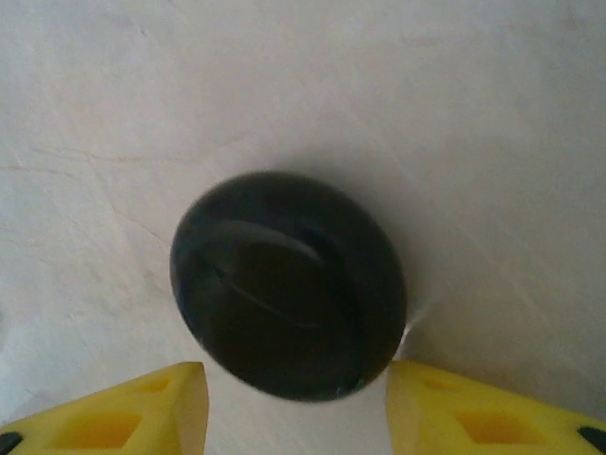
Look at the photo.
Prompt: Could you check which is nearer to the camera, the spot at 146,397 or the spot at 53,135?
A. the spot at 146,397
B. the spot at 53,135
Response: A.

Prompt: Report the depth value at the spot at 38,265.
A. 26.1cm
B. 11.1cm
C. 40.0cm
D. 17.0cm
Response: D.

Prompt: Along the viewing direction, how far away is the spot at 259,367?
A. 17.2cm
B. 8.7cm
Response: B.

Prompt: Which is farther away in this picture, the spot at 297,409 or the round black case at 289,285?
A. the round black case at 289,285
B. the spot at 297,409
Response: B.

